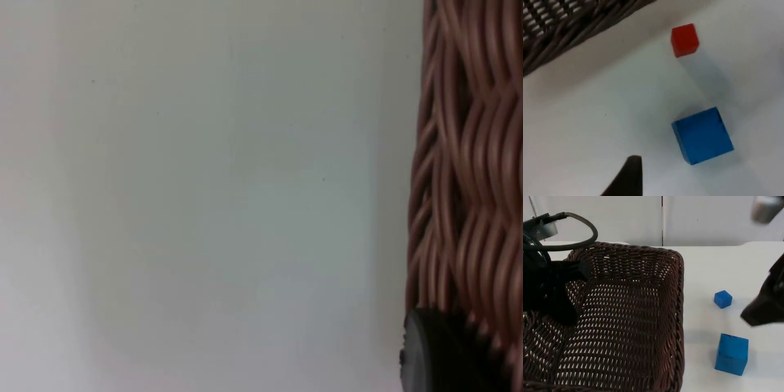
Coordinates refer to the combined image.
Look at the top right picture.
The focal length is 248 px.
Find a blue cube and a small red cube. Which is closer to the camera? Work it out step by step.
Blue cube: at (702, 135), depth ~ 26.2 cm
Small red cube: at (684, 39), depth ~ 30.1 cm
Comparison: 26.2 < 30.1
Answer: blue cube
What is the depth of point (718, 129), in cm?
26.4
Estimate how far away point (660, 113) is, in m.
0.314
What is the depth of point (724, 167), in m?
0.305
